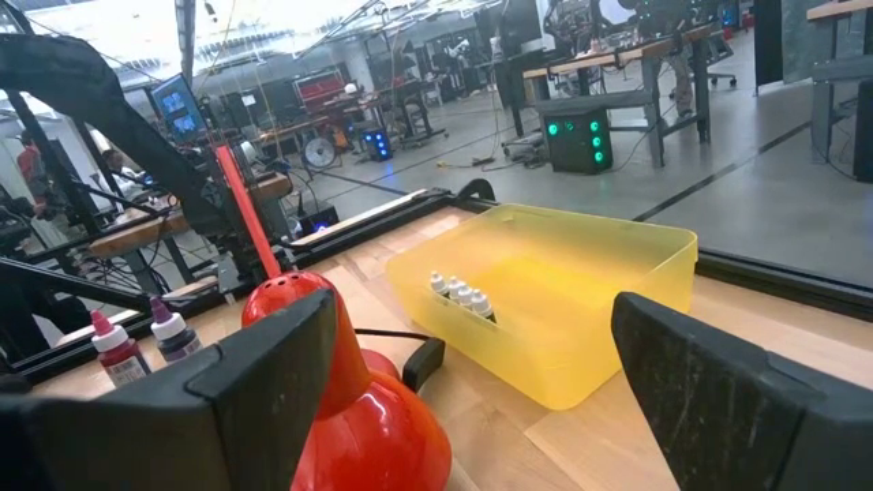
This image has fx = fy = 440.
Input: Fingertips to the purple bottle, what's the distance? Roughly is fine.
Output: 42 centimetres
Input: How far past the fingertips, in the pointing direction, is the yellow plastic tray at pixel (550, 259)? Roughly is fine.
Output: 38 centimetres
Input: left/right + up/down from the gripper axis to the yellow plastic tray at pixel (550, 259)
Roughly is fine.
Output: Right by 12 centimetres and down by 14 centimetres
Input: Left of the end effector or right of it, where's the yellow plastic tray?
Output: Right
